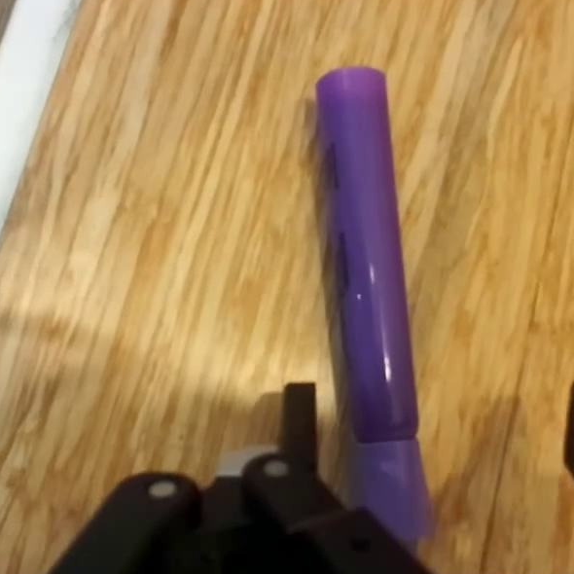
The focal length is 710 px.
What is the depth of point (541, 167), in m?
0.205
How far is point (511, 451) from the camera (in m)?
0.193
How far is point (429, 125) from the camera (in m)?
0.199
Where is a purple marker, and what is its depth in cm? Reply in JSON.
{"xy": [374, 283], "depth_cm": 17.3}
